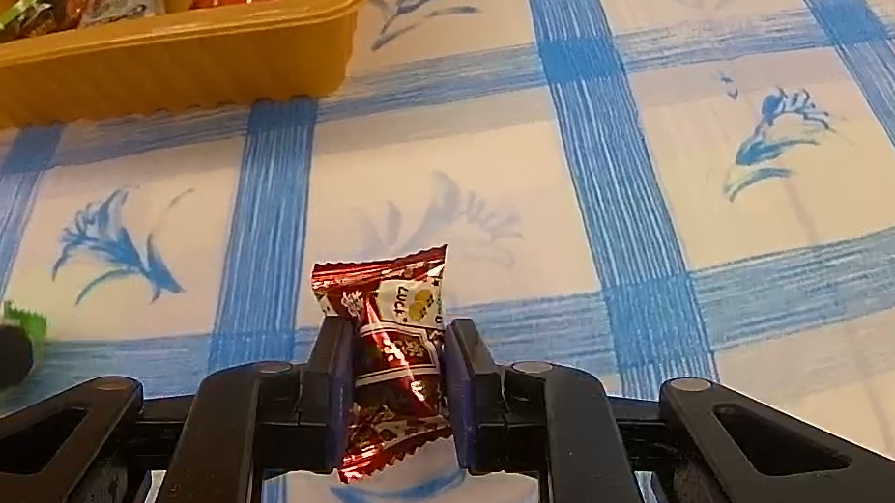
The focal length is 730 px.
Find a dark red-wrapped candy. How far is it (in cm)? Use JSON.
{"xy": [389, 345], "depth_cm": 13.6}
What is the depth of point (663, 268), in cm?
19.7
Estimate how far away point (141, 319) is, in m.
0.222
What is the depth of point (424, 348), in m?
0.137
